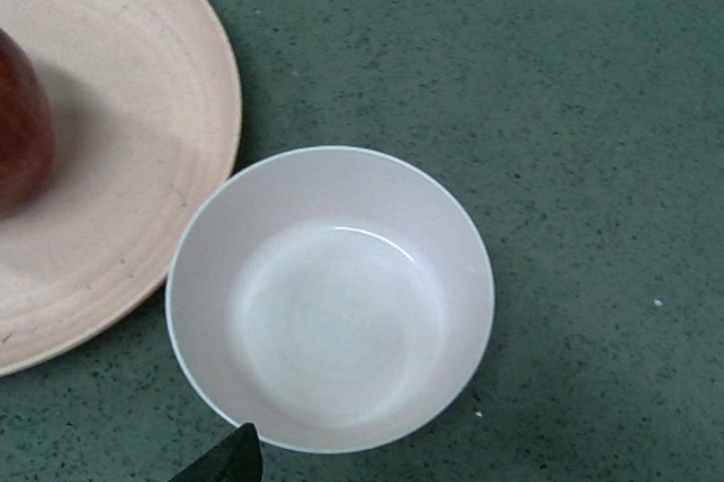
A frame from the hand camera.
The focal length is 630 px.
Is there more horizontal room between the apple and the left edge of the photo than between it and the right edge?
No.

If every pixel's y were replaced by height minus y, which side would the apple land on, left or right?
Left.

